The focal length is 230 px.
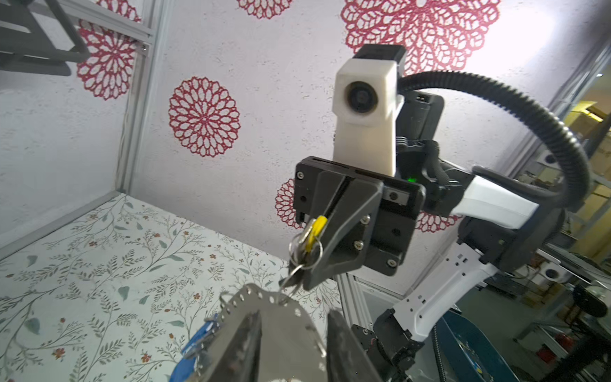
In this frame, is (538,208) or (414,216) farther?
(538,208)

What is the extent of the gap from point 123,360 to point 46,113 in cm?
44.0

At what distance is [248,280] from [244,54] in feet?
1.814

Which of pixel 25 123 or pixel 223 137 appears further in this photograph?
pixel 223 137

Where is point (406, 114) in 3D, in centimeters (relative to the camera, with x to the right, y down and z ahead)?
(9.4, -6.7, 22.4)

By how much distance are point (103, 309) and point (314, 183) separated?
1.498 ft

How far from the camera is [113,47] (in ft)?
1.634

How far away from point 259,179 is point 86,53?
46.8 centimetres

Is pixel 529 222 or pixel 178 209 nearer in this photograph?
pixel 529 222

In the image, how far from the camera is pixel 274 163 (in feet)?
2.316

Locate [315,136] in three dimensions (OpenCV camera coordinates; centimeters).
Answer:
(2.5, -14.9, 68.0)

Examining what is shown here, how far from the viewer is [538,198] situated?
0.376 m

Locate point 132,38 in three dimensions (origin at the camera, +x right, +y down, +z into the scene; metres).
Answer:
(-0.416, -0.344, 0.537)

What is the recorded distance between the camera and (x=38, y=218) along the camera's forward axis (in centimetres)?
47.0

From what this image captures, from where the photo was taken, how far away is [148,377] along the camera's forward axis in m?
0.347

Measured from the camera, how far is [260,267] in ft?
2.165

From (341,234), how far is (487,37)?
2.410 ft

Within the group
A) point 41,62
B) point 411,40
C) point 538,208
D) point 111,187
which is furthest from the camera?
point 111,187

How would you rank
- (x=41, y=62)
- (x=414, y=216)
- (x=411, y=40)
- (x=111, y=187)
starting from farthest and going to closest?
(x=111, y=187) > (x=411, y=40) > (x=41, y=62) > (x=414, y=216)

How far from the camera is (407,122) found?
0.229 m

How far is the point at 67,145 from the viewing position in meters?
0.480

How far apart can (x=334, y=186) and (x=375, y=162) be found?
0.132 feet

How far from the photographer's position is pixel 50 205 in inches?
19.43
